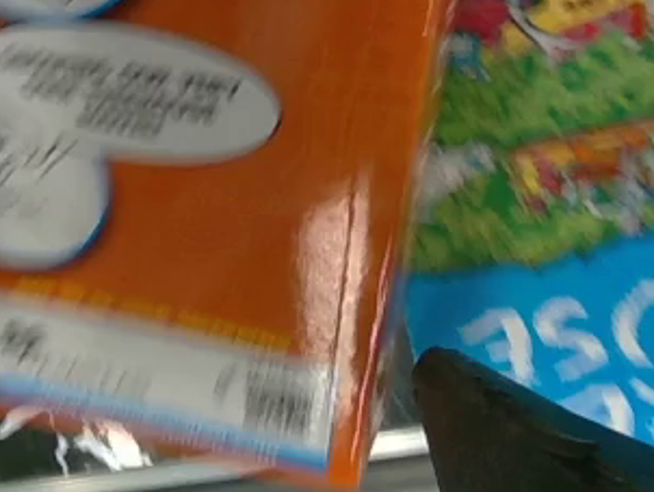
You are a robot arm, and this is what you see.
Depth to the spot at pixel (516,259), please. -> approximately 0.140 metres
the glossy orange paperback book at (338,55) or the spot at pixel (226,380) nearer to camera -> the glossy orange paperback book at (338,55)
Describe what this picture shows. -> A blurry close-up shows a glossy orange cover with white speech-bubble shapes and a barcode, beside a colourful blue and green illustrated cover, with a dark gripper finger at the lower right.
how far is the glossy orange paperback book at (338,55) from the spot at pixel (330,20) in real life -> approximately 0.004 metres
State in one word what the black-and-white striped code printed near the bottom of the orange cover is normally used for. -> Scanning
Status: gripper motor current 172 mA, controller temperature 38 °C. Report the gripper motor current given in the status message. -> The gripper motor current is 172 mA.
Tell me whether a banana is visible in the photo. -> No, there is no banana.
